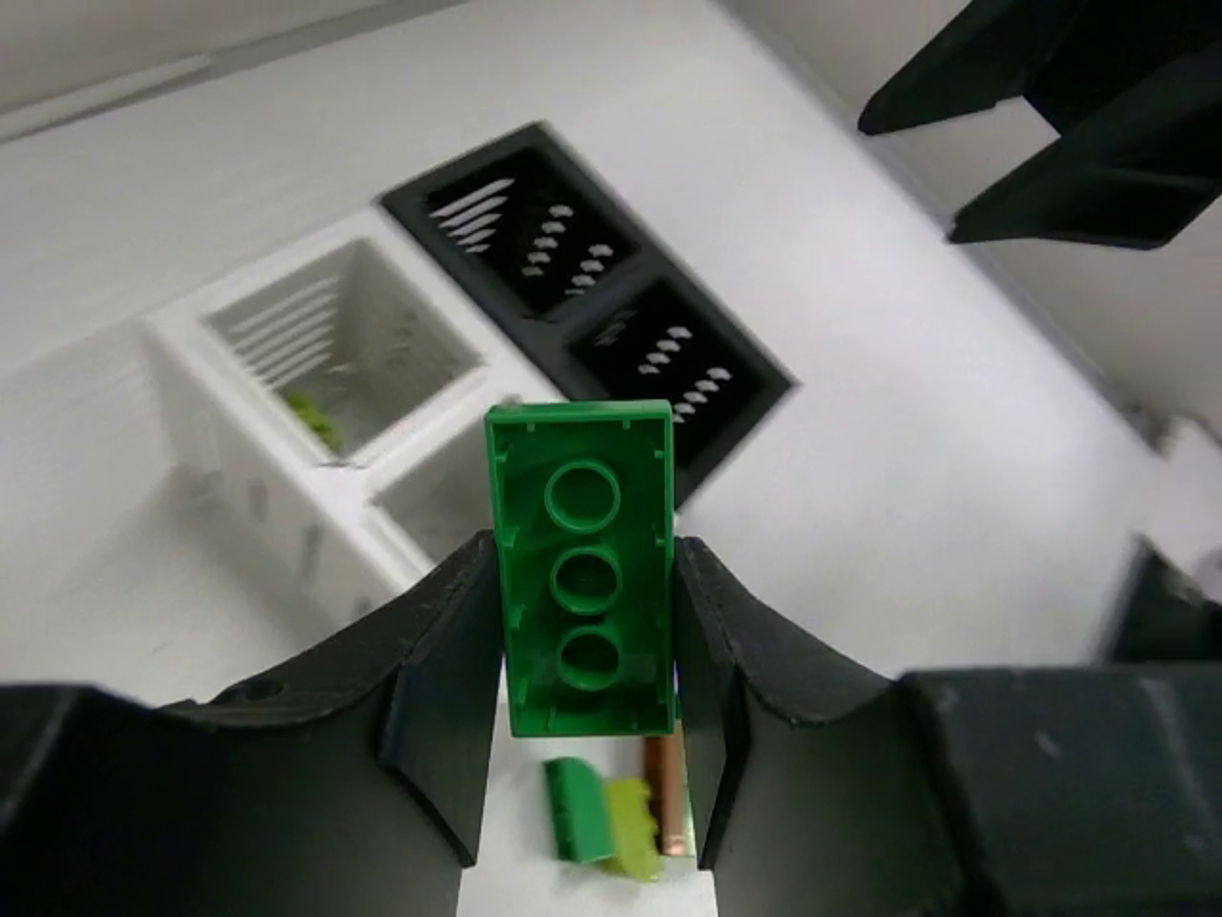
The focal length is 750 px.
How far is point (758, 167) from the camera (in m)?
0.642
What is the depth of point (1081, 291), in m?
0.739
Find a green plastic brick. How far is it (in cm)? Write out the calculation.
Location: (583, 469)
Edges: (578, 403), (588, 733)
Size in the image = sqrt((588 - 578)^2 + (733 - 403)^2) = 330 px
Physical size ≈ 6.2 cm
Depth = focal length * physical size / size in the image = 750 * 6.2 / 330 = 14.1 cm
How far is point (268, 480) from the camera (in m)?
0.279
